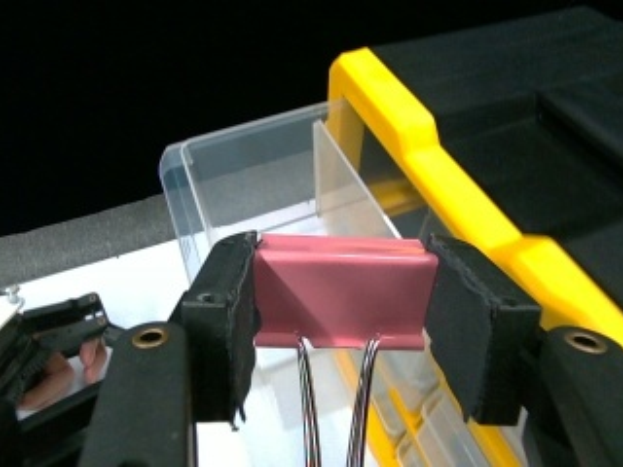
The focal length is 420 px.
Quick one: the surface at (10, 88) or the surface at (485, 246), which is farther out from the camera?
surface at (10, 88)
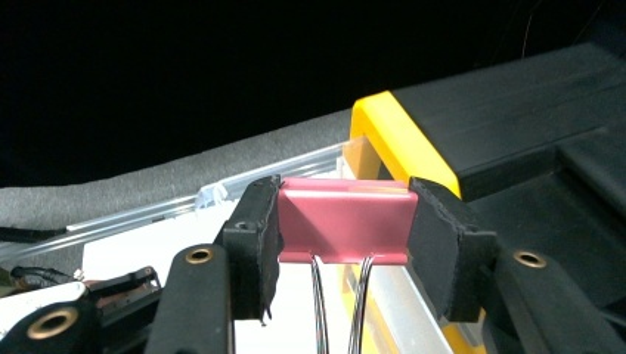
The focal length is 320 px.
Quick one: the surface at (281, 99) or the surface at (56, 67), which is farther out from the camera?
surface at (281, 99)
